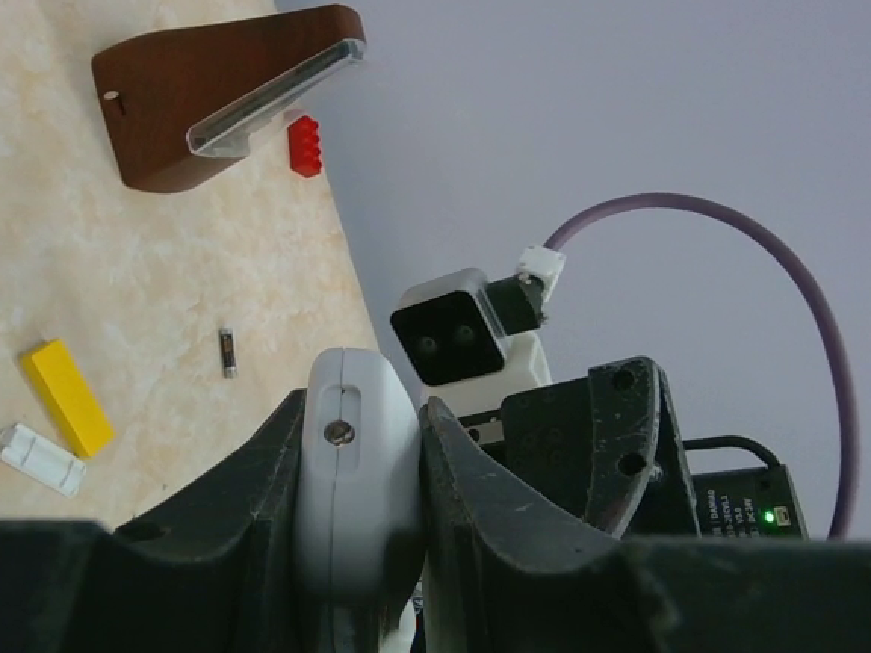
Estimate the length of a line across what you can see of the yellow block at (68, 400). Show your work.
True size ≈ 7.7 cm
Edges: (37, 347), (99, 451)
Apparent size = √((99 − 37)² + (451 − 347)²) = 121 px
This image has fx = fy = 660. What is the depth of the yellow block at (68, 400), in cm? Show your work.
Depth = focal length × true size ÷ apparent size = 660 × 7.7 ÷ 121 = 42.0 cm
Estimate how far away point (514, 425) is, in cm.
24.8
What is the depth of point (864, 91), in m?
0.60
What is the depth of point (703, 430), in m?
0.75
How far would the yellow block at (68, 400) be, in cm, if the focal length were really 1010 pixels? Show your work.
Depth = focal length × true size ÷ apparent size = 1010 × 7.7 ÷ 121 = 64.3 cm
